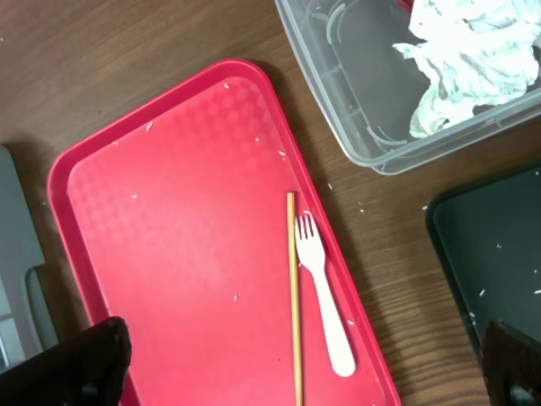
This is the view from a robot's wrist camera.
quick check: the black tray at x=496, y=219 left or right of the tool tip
right
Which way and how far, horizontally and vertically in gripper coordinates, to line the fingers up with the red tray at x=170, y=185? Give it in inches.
left: 5.8 and down: 3.1
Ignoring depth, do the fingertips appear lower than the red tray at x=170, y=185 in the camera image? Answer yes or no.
Yes.
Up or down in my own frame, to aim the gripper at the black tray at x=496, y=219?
down
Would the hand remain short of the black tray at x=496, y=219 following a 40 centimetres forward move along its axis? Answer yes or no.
No.
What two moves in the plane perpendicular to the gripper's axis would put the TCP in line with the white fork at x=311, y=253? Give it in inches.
right: 0.2 and down: 4.7
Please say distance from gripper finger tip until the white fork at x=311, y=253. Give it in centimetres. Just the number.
25.8
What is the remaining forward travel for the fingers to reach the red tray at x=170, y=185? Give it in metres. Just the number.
0.299
